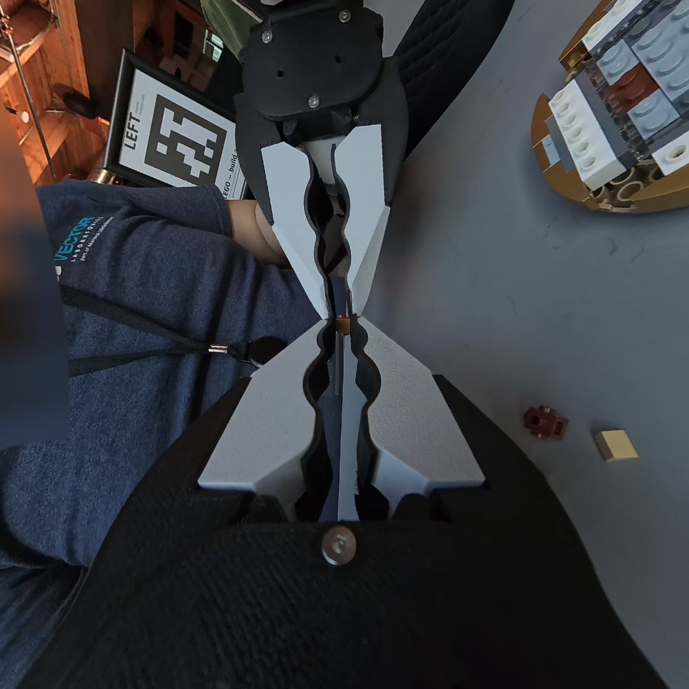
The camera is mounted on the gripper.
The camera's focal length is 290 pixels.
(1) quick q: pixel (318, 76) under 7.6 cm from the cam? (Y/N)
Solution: N
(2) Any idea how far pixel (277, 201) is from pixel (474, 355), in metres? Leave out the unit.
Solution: 0.130
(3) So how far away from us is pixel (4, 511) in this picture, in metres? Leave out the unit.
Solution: 0.207
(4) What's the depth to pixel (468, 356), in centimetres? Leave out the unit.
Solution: 14.9
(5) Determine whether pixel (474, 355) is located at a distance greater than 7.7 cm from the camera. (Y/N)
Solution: Y
